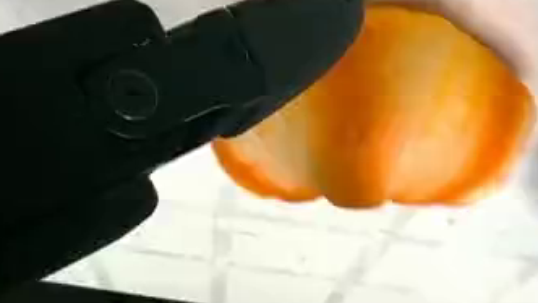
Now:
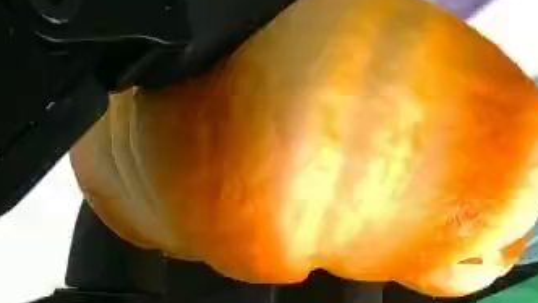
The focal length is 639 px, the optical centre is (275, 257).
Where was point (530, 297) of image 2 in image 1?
out of view
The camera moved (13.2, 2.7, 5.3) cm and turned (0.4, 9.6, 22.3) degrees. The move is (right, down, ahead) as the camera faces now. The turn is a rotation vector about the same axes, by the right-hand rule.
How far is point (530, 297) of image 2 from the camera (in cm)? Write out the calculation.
In image 1: out of view, so can't triangulate
Estimated depth ≈ 80.0 cm
